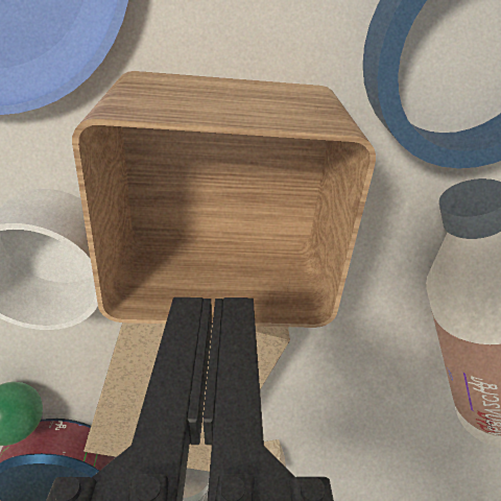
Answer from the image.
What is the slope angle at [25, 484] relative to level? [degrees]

about 0°

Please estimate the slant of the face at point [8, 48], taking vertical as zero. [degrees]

about 90°

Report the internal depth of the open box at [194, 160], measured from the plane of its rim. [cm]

about 6.4 cm

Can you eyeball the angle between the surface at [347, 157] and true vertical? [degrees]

about 0°

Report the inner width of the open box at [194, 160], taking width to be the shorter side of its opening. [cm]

about 8.4 cm

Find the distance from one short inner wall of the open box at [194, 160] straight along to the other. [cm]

about 9.7 cm

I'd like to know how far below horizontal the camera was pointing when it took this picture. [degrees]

about 55°

